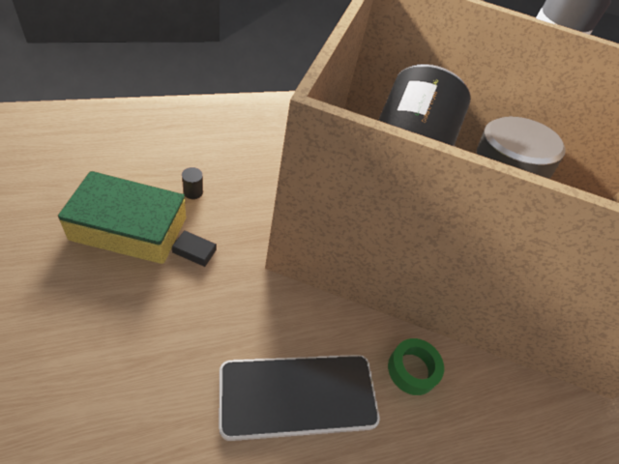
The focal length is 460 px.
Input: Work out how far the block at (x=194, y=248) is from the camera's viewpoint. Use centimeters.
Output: approx. 48.3cm
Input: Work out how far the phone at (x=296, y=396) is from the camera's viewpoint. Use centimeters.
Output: approx. 41.0cm
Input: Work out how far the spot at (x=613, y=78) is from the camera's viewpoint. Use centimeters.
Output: approx. 48.3cm
